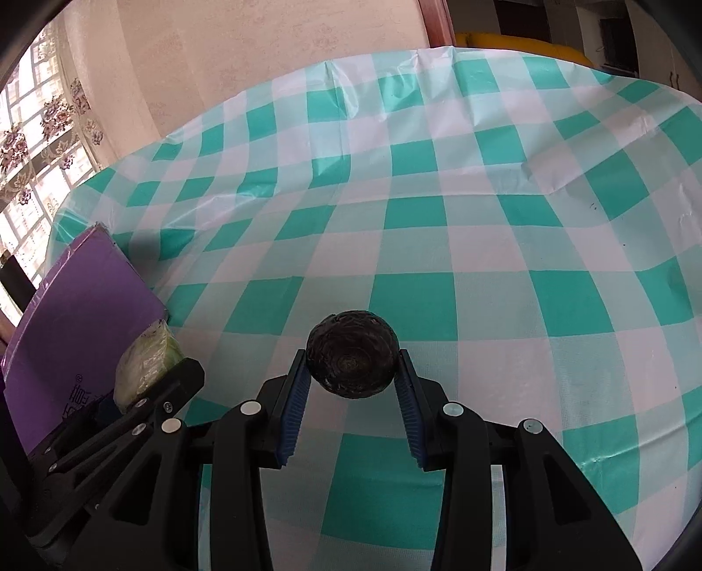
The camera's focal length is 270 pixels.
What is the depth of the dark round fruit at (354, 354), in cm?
11.3
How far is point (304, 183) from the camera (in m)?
0.353
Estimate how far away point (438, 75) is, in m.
0.269
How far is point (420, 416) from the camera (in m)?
0.076
